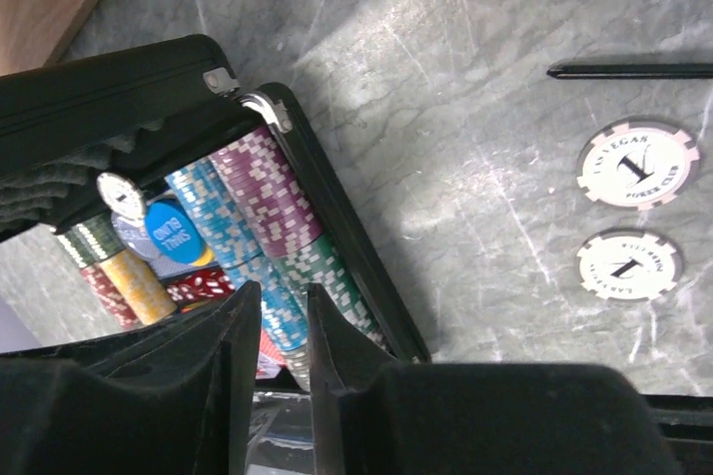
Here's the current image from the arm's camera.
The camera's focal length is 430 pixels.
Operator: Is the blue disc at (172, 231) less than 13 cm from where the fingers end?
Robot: no
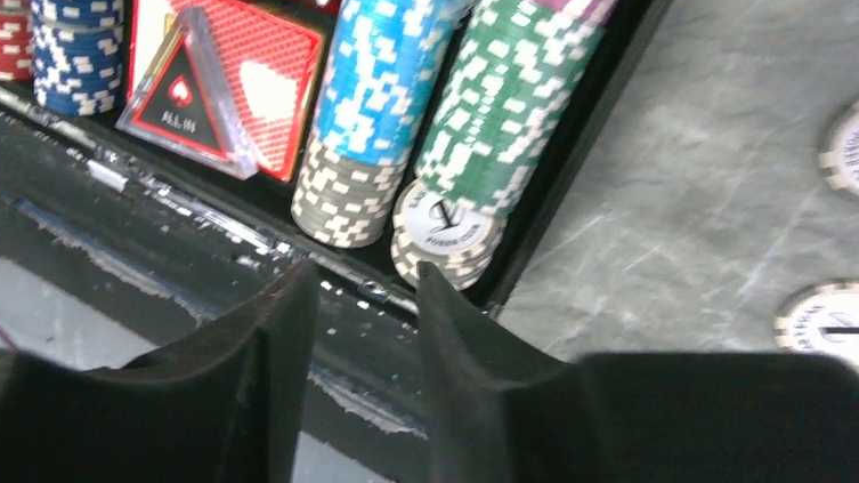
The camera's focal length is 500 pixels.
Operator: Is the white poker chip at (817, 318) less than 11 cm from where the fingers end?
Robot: no
